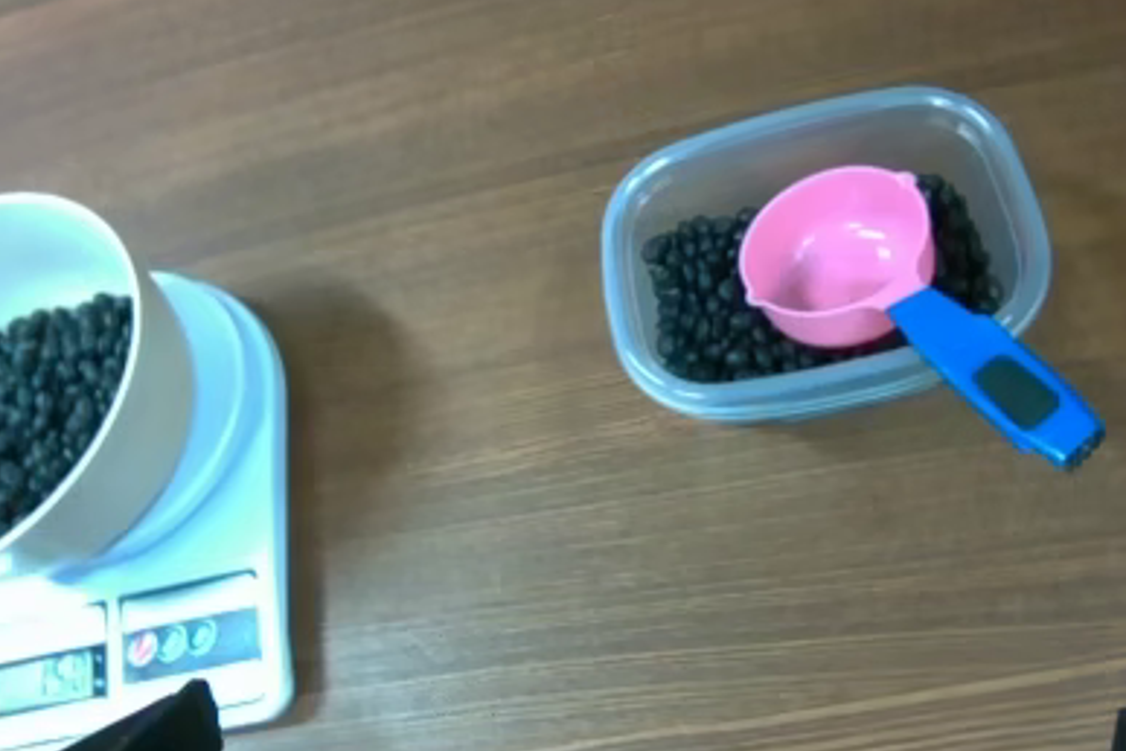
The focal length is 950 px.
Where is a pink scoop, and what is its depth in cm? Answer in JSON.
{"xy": [839, 240], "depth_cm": 39.0}
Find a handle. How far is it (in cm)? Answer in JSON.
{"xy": [1013, 388], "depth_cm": 29.4}
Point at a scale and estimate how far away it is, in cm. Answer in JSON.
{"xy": [88, 638], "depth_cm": 40.6}
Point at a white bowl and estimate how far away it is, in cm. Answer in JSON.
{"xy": [18, 254], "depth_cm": 41.8}
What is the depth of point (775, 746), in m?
0.357
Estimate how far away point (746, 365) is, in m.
0.378
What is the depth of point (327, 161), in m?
0.505
